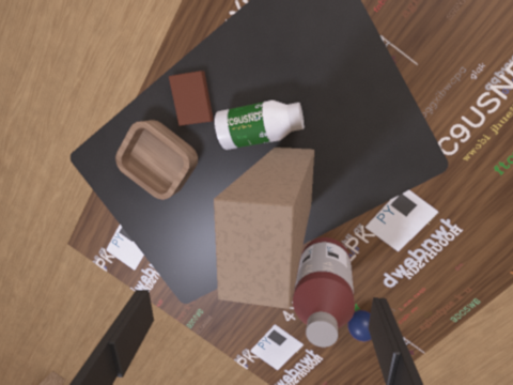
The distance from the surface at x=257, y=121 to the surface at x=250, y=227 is 18 cm.
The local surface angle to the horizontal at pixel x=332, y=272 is 90 degrees.
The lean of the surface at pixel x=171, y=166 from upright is 90 degrees.
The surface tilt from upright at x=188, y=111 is 90 degrees.
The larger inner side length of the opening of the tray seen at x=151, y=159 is 8 cm.
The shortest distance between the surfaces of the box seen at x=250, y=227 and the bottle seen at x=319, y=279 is 5 cm.
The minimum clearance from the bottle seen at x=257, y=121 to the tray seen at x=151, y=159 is 5 cm.
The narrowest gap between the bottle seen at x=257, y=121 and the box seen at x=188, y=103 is 2 cm.
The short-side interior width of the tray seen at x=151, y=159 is 7 cm.
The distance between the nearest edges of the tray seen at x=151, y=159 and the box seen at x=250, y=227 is 11 cm.
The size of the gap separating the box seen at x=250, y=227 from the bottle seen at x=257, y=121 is 1 cm.
